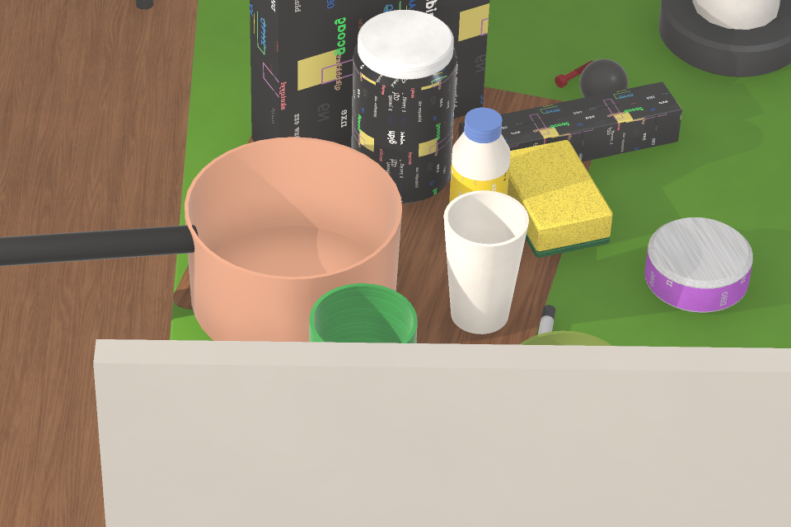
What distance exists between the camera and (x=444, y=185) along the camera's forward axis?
82.14 inches

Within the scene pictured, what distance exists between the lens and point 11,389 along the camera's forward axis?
314.1 centimetres

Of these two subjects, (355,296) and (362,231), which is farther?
(362,231)

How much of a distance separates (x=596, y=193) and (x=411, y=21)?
20.9 cm

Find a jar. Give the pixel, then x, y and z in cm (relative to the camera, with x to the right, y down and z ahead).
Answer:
(405, 100), at (0.8, -13.2, 199.7)

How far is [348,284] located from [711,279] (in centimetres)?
30.8

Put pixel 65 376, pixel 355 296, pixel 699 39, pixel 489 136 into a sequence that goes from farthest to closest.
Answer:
pixel 65 376, pixel 699 39, pixel 489 136, pixel 355 296

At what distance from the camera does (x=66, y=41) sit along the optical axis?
3.683 meters

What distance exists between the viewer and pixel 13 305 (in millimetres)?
3256

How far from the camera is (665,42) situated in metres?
2.247

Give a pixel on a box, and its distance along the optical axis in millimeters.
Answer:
[598,123], 2108 millimeters

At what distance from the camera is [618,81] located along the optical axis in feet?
7.073

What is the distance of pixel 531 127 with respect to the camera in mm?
2101

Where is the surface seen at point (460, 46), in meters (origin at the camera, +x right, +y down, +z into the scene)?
(0.055, -0.186, 2.112)

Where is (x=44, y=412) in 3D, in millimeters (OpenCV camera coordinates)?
(-443, 189, 3112)

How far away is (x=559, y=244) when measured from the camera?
79.89 inches

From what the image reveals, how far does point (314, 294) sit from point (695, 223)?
342 mm

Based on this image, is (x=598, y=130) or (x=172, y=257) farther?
(x=172, y=257)

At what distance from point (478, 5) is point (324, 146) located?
206 mm
